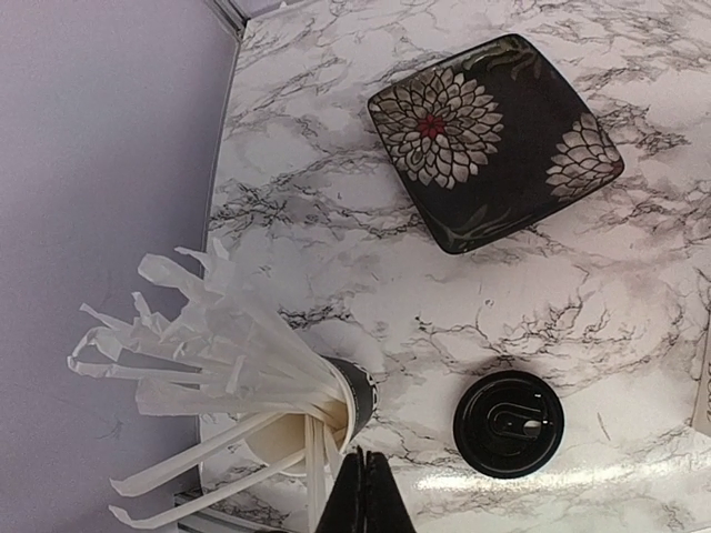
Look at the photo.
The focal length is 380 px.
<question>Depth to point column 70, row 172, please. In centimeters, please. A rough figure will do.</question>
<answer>29 cm</answer>
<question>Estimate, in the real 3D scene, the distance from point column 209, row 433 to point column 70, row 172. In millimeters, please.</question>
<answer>320 mm</answer>
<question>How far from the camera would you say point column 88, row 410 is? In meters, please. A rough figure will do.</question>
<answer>0.29 m</answer>
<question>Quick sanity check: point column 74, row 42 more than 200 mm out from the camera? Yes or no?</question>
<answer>Yes</answer>
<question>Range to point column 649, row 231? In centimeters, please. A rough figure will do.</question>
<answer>27 cm</answer>
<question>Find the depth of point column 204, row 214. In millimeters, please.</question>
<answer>475 mm</answer>
